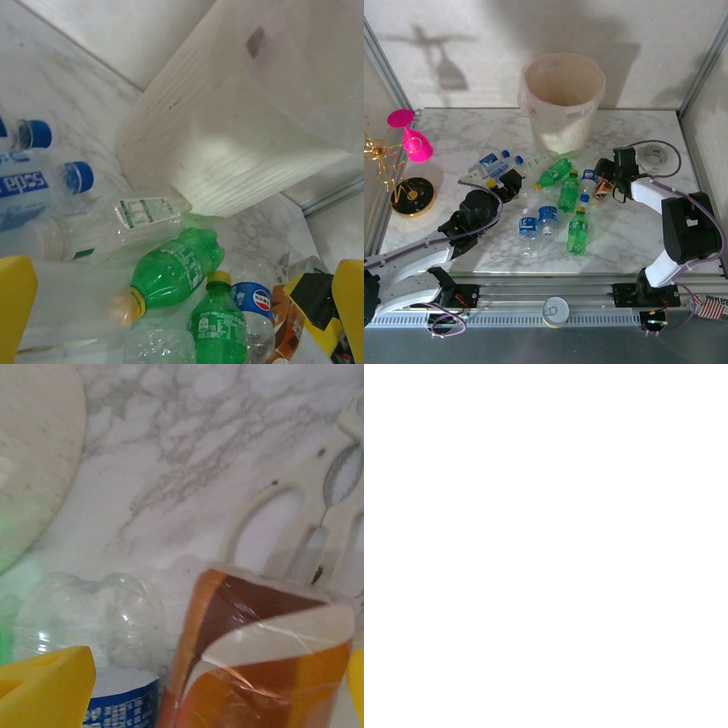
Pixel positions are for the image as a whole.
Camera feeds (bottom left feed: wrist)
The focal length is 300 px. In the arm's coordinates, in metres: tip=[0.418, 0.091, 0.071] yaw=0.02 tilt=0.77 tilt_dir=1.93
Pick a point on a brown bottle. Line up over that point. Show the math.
Brown bottle: at (261, 660)
Where the gripper would land: (221, 663)
Gap right in the picture ~ 0.014 m
Gap up in the picture ~ 0.002 m
Picture right, in the arm's axes = (cos(yaw), sin(yaw)) = (cos(0.02), sin(0.02)) = (1.000, 0.020)
Picture up, in the arm's axes = (-sin(yaw), cos(yaw)) = (-0.020, 1.000)
Move = gap right * picture right + gap up * picture up = 0.014 * (1.000, 0.020) + 0.002 * (-0.020, 1.000) = (0.014, 0.002) m
New position = tip + move = (0.418, 0.091) + (0.014, 0.002) = (0.432, 0.093) m
Distance to move = sqrt(0.014**2 + 0.002**2) = 0.014 m
Lined up before moving (within 0.02 m)? 0.014 < 0.02, so yes
